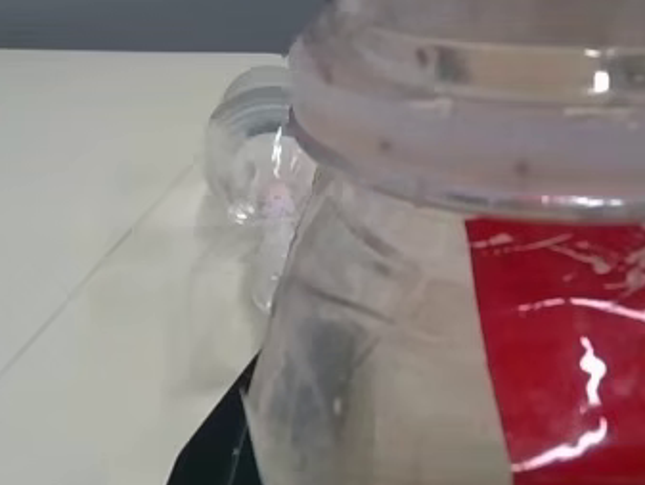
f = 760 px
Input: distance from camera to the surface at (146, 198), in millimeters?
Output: It's 432 millimeters away.
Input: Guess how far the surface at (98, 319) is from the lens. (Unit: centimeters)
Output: Close to 34.1 centimeters.
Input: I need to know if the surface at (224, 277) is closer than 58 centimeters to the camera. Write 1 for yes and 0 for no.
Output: 1
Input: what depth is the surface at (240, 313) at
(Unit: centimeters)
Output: About 33.5 centimeters from the camera.
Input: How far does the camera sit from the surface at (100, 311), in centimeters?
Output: It's 34.5 centimeters away.
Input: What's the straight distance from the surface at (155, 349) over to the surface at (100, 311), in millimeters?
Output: Close to 41 millimeters.
